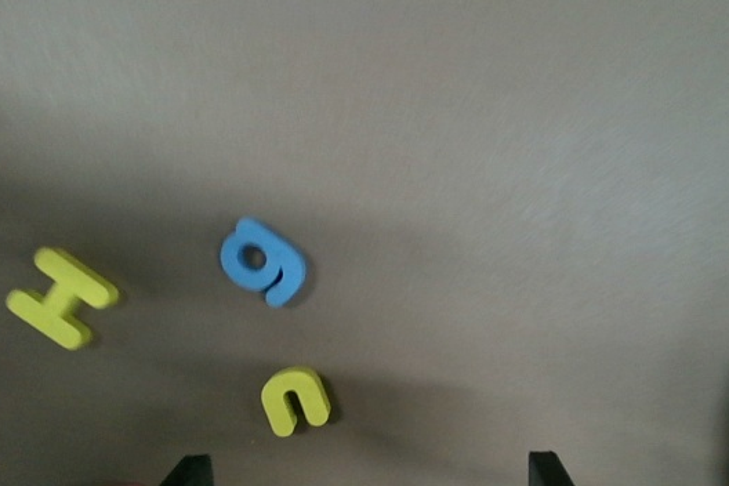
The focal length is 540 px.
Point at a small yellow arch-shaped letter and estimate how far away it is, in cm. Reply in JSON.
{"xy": [301, 381], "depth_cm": 20.7}
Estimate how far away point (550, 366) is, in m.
0.214
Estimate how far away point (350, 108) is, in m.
0.205
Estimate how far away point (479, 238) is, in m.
0.210
